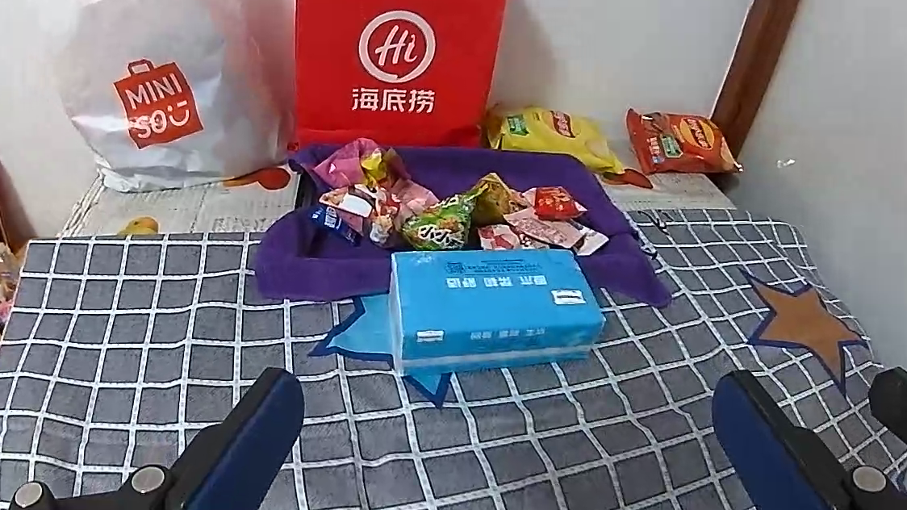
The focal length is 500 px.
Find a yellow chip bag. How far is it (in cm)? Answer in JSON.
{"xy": [509, 128], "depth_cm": 64.1}
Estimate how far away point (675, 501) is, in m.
0.310
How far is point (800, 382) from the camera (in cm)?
41.2
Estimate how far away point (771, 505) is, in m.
0.076
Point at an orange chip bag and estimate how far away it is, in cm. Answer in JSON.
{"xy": [666, 143], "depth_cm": 73.5}
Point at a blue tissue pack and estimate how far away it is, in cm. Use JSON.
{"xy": [465, 311], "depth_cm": 35.5}
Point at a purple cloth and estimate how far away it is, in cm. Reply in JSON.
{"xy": [303, 263], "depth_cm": 38.6}
